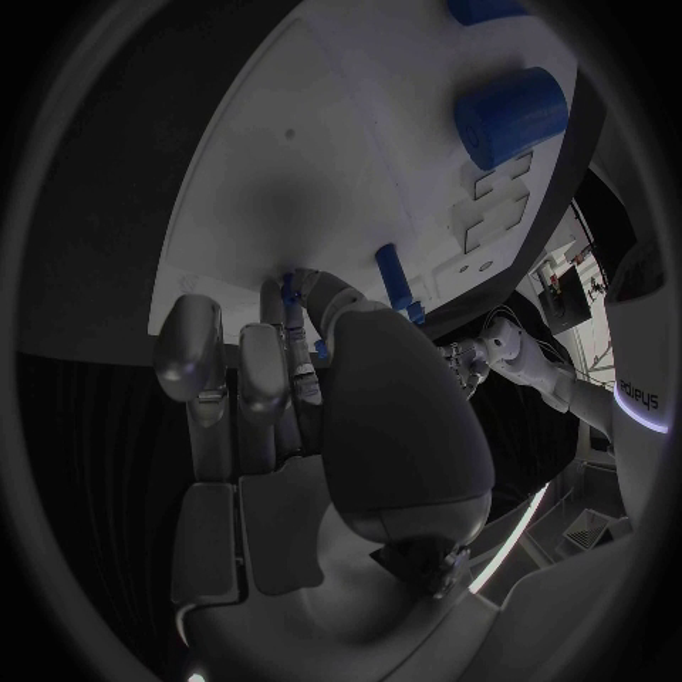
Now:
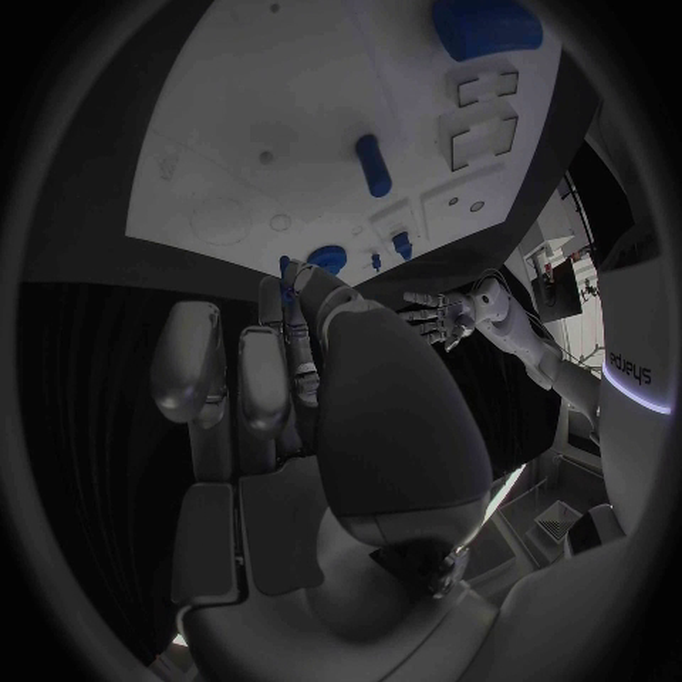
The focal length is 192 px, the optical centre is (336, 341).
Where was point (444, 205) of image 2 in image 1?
[454, 273]
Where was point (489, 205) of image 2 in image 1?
[497, 261]
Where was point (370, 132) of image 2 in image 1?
[388, 242]
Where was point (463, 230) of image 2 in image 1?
[472, 284]
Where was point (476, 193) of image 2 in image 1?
[485, 257]
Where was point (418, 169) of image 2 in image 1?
[431, 252]
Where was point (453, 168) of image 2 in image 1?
[466, 251]
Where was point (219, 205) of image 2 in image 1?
[239, 309]
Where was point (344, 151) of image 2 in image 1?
[363, 261]
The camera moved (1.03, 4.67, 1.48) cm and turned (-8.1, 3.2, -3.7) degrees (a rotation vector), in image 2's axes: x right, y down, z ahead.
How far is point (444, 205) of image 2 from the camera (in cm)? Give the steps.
Same point in image 1: (454, 273)
Lens distortion: too large to triangulate
Depth by eye ~ 19.7 cm
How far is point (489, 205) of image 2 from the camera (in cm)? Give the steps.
Same point in image 1: (497, 261)
Lens distortion: too large to triangulate
Depth by eye ~ 19.7 cm
